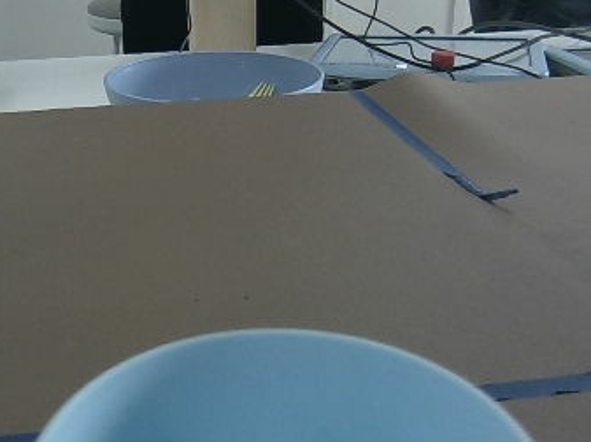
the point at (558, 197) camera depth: 18 inches
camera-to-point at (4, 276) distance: 14 inches
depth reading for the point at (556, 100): 25 inches
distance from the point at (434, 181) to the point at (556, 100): 8 inches
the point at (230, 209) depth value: 17 inches
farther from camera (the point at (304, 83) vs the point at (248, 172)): The point at (304, 83)
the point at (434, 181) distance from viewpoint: 19 inches
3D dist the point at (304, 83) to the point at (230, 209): 14 inches
